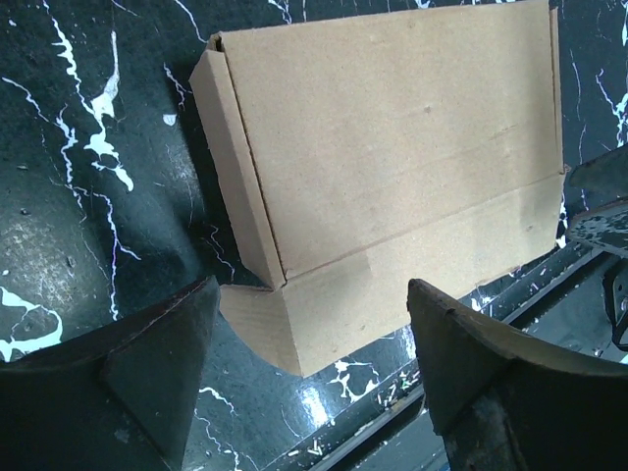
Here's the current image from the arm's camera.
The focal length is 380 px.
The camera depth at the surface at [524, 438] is 6.7 cm.
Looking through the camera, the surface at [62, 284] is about 16.3 cm away.
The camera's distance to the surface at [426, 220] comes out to 17.7 cm.
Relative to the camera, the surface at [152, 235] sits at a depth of 17.6 cm.
